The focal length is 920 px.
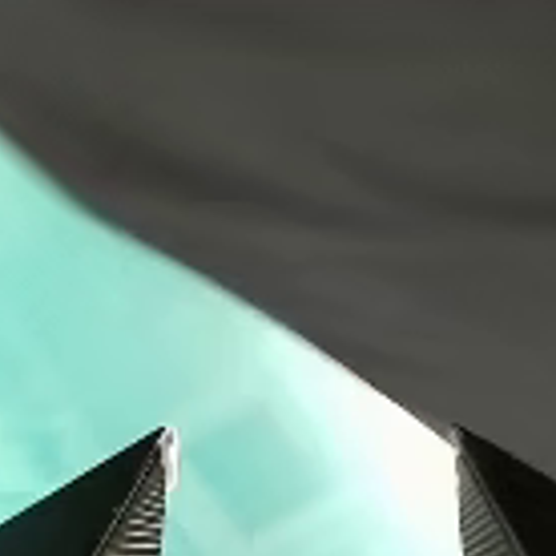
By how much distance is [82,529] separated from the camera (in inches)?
4.77

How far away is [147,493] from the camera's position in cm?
14.5

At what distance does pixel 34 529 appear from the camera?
12.0 cm

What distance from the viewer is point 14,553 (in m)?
0.11

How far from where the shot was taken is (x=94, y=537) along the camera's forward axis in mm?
123

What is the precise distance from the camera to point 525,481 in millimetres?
141

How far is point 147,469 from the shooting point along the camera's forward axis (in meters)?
0.14

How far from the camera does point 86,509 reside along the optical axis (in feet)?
0.42

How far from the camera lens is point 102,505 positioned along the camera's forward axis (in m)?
0.13
